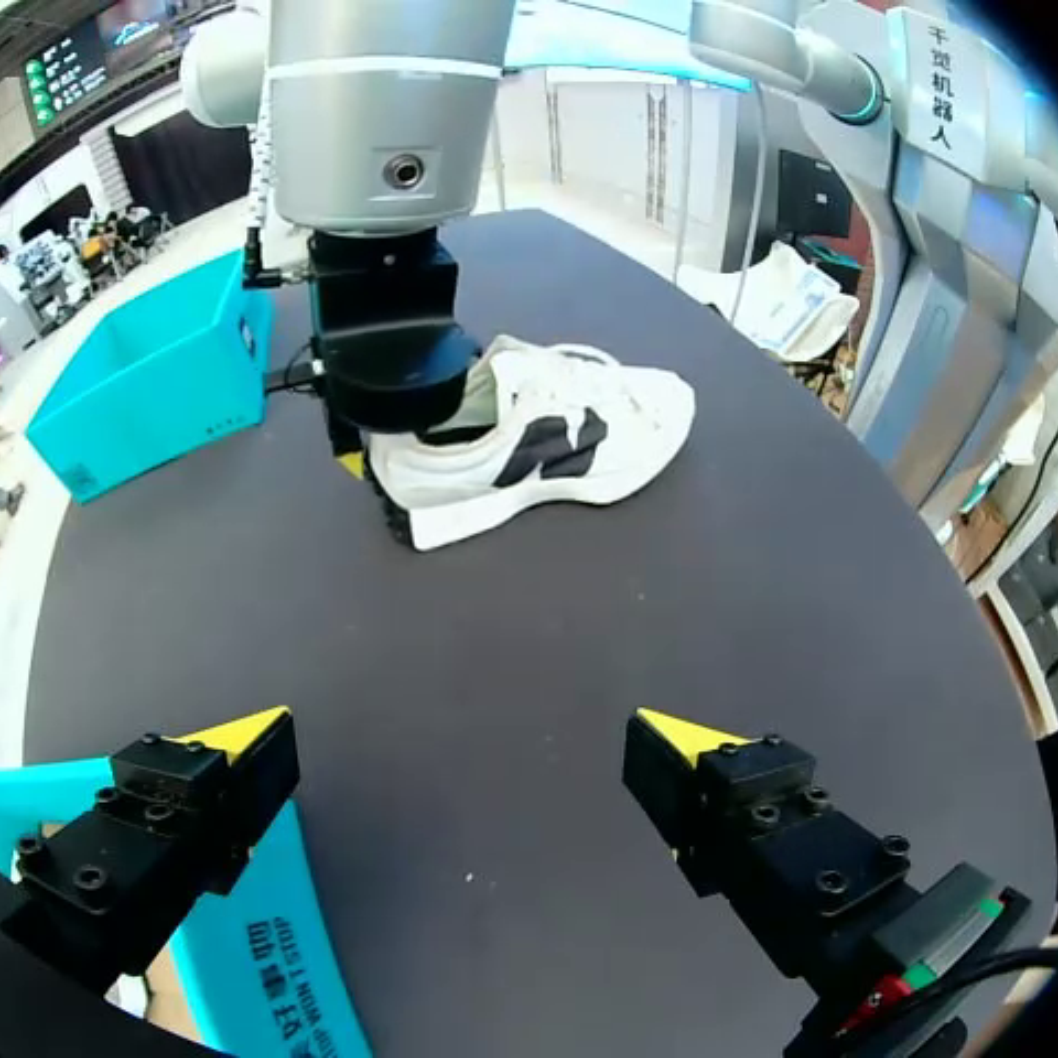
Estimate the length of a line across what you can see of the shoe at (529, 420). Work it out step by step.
Real size ~ 13.1 cm
Opposite edges: (509, 339), (550, 502)
Size in the image = sqrt((550 - 509)**2 + (502 - 339)**2) = 168 px
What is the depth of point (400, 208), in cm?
14.9
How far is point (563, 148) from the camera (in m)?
3.410
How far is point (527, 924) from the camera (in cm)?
20.3
